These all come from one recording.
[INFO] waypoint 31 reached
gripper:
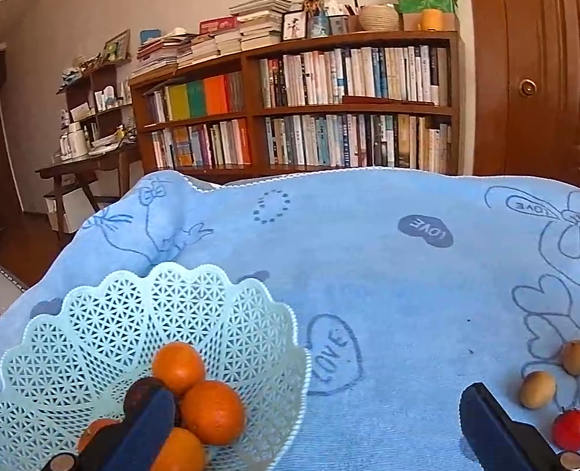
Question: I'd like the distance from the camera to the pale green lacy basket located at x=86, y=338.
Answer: Looks like 24 centimetres.

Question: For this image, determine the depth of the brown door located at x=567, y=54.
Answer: Maybe 88 centimetres.

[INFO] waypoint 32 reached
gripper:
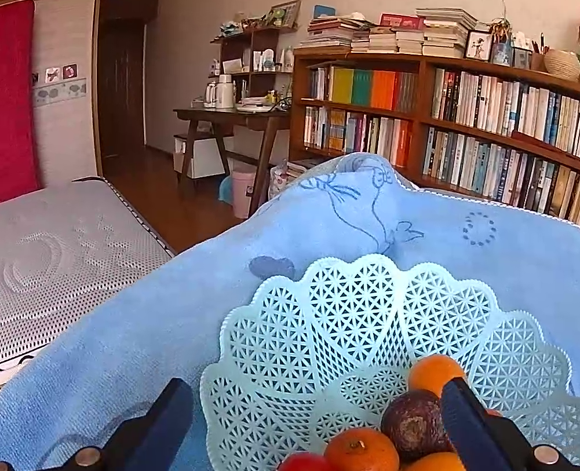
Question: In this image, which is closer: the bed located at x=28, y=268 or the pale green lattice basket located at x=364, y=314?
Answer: Looks like the pale green lattice basket.

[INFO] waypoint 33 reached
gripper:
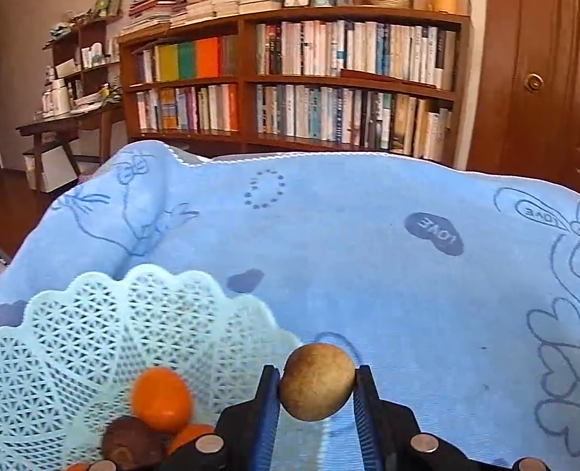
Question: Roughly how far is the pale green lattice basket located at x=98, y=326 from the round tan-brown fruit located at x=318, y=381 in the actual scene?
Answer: Around 18 centimetres.

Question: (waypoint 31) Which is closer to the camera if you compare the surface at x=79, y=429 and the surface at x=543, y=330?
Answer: Looks like the surface at x=79, y=429.

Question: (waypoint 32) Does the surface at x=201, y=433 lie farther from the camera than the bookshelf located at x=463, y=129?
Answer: nope

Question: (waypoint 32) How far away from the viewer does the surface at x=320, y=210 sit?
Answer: 32 centimetres.

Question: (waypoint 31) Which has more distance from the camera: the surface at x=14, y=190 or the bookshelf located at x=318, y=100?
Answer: The surface at x=14, y=190 is the more distant one.

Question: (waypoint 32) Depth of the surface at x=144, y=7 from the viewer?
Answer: 401 centimetres, roughly.

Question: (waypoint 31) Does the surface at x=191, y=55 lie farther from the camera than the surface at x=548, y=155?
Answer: yep

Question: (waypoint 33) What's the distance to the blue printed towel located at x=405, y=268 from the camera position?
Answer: It's about 31 centimetres away.

